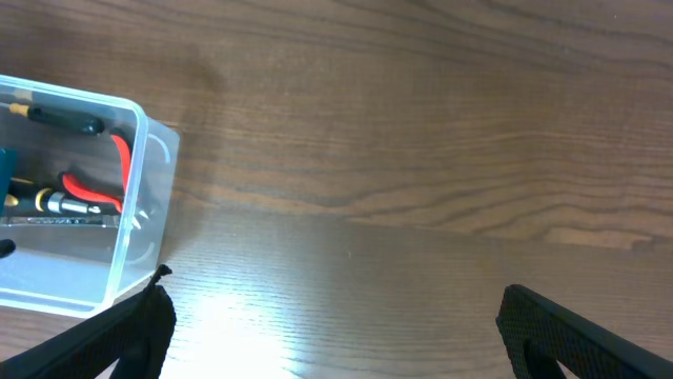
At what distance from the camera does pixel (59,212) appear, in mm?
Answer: 351 millimeters.
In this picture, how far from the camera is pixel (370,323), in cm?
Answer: 37.6 centimeters.
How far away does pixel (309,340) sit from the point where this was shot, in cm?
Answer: 37.6 centimeters.
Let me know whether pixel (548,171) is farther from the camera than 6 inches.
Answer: Yes.
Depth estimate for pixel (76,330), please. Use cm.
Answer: 6.8 centimeters.
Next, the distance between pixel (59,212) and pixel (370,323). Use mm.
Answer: 350 millimeters.
